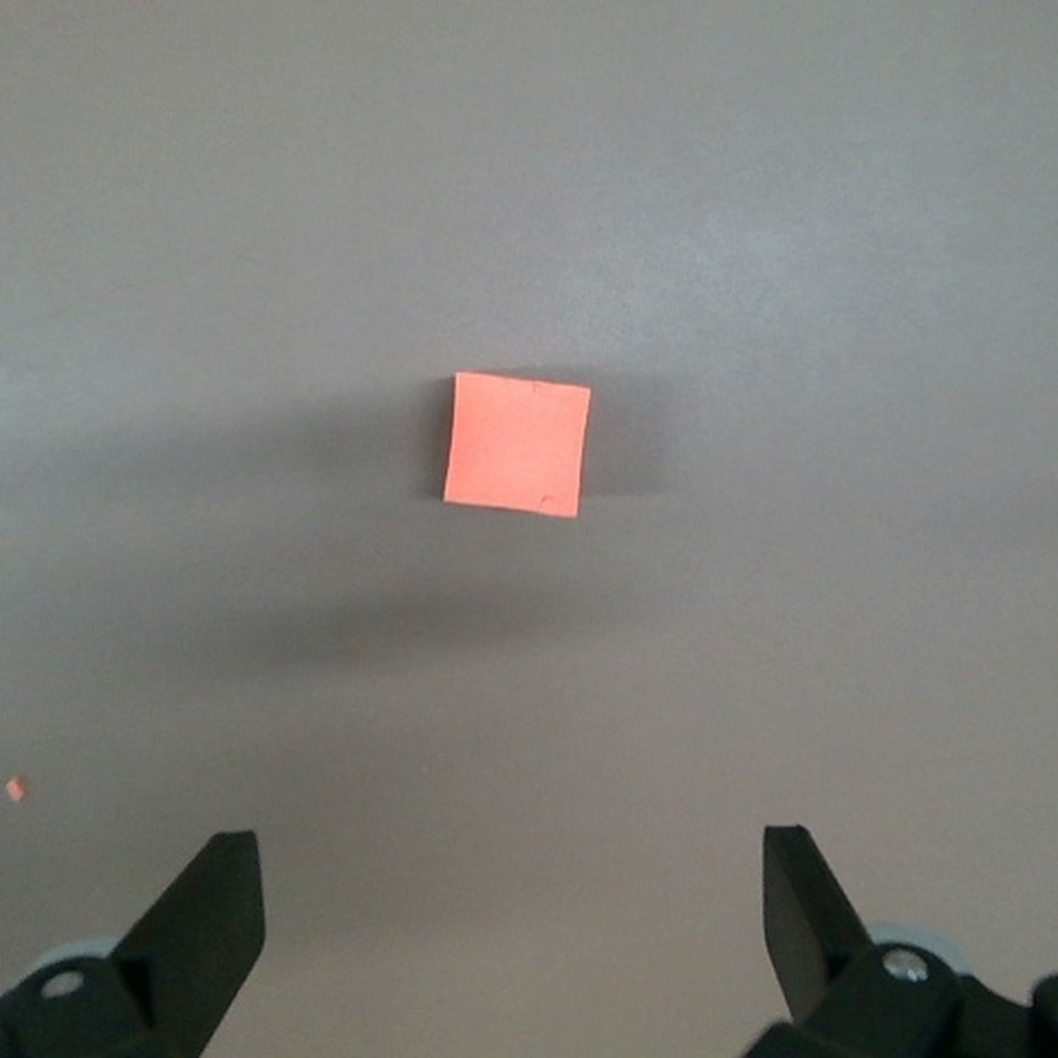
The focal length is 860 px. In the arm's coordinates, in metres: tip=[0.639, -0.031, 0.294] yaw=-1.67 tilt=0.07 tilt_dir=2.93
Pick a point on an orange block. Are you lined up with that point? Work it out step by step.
Orange block: at (516, 428)
Going straight down, the gripper lands at: (548, 538)
Gap right in the image: about -0.013 m
Gap up in the image: about 0.062 m
Image right, in the arm's axes = (cos(yaw), sin(yaw)) = (cos(-1.67), sin(-1.67)) = (-0.099, -0.995)
Image up, in the arm's axes = (-sin(yaw), cos(yaw)) = (0.995, -0.099)
Move = gap right * image right + gap up * image up = -0.013 * (-0.099, -0.995) + 0.062 * (0.995, -0.099) = (0.063, 0.007) m
Target = tip + move = (0.639, -0.031) + (0.063, 0.007) = (0.702, -0.024) m
Distance to move = sqrt(0.063^2 + 0.007^2) = 0.063 m
Lined up (within 0.02 m)? 0.063 >= 0.02, so no
